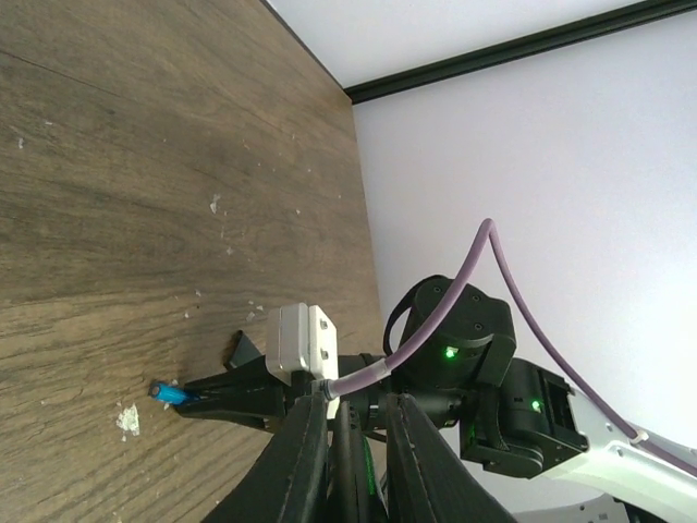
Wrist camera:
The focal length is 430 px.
The point at column 162, row 318 has a depth from the camera of thirty-one centimetres.
The point at column 579, row 401 and the point at column 162, row 318 sit about thirty-four centimetres from each other.
The direct distance between the point at column 182, row 39 and the point at column 345, row 208 works out to forty centimetres.
Seen from the camera, the point at column 182, row 39 lies further off than the point at column 119, row 241 by about ten centimetres.
Of the point at column 675, row 245 and the point at column 57, row 387, the shallower in depth is the point at column 57, row 387.
The scene depth at the point at column 579, row 401 is thirty-five centimetres.
The range from the camera to the point at column 345, row 208 is seventy-four centimetres.
The distance from the point at column 119, row 241 to the point at column 675, row 245 is eighty-six centimetres.
